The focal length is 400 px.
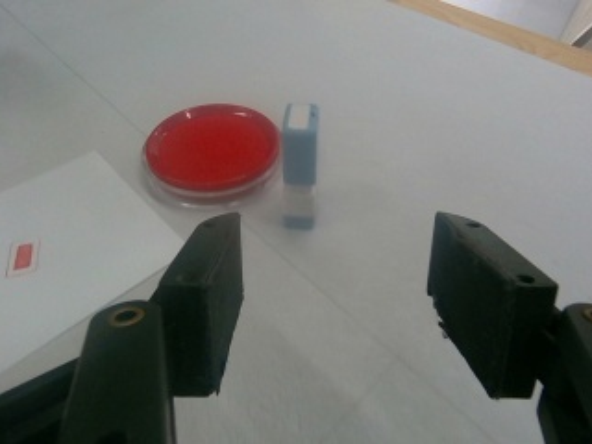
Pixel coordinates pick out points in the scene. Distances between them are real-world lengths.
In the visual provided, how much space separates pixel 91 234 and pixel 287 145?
111 mm

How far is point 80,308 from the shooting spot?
0.575ft

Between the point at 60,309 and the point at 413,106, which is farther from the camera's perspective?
the point at 413,106

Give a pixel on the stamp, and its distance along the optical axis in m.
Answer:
[300, 165], 0.178 m

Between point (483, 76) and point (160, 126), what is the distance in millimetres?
247

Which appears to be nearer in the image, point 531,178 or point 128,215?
point 128,215

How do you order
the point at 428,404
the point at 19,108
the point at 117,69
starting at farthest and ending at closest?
the point at 117,69 > the point at 19,108 > the point at 428,404

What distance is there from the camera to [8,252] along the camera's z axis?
19.5 cm

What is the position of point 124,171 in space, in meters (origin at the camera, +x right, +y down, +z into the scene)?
(-0.099, -0.030, 0.234)

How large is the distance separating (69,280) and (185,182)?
0.231ft

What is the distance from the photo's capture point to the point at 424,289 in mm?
183

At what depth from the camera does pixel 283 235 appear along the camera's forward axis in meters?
0.203

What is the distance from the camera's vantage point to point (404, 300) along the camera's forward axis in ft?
0.589

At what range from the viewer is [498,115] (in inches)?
10.91

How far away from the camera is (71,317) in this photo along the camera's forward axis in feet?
0.566

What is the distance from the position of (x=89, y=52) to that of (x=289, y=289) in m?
0.278

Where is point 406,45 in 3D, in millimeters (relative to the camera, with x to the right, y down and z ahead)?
(96, -153, 346)

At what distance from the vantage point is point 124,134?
25.8 cm
